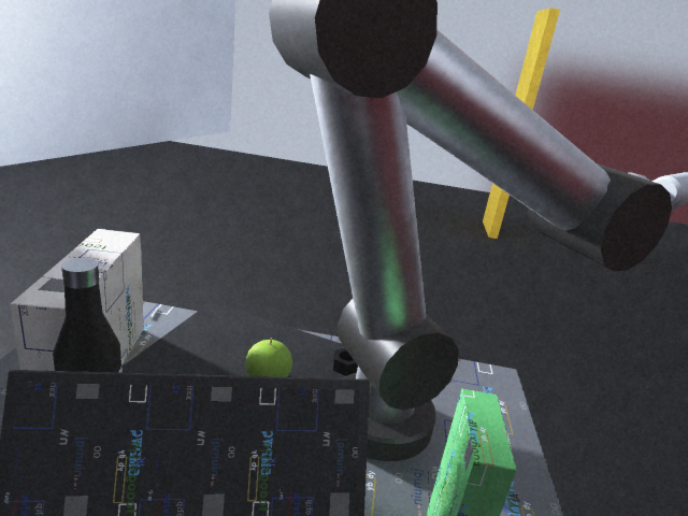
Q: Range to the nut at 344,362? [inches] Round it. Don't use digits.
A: Twenty-nine inches
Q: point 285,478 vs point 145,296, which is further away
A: Point 145,296
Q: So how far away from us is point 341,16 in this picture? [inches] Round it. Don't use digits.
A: Fourteen inches
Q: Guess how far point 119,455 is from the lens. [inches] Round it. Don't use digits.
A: Seventeen inches
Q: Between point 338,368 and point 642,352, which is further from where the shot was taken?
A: Point 642,352
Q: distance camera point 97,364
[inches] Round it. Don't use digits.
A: Nineteen inches
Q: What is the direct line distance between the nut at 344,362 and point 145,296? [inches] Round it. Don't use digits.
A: Seventy-five inches
